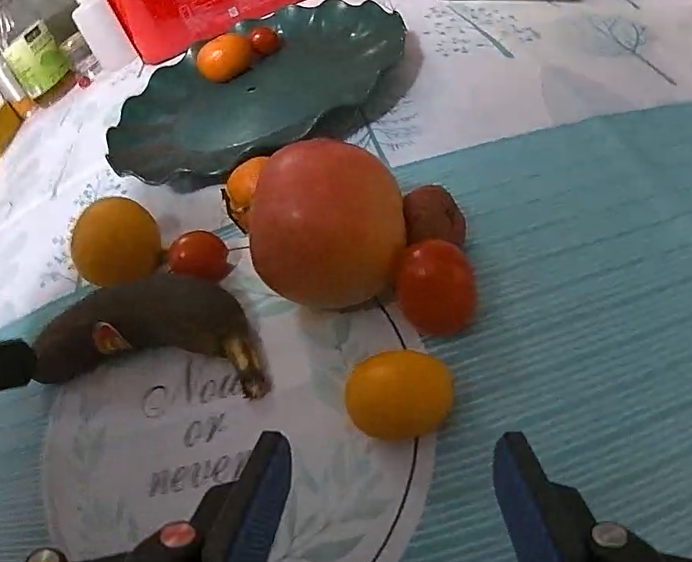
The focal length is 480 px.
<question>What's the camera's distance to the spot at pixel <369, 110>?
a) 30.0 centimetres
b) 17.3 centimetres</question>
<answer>a)</answer>
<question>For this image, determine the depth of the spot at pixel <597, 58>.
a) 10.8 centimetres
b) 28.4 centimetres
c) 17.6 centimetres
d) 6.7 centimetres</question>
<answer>b)</answer>
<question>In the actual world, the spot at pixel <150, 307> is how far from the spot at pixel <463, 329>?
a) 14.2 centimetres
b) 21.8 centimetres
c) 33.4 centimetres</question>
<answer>a)</answer>
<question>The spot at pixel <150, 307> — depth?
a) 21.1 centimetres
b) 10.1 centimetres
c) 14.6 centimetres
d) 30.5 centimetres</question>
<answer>a)</answer>
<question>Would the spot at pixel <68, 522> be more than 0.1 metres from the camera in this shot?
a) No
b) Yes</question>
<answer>b)</answer>
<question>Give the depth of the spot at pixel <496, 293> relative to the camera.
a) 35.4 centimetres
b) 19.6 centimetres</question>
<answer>b)</answer>
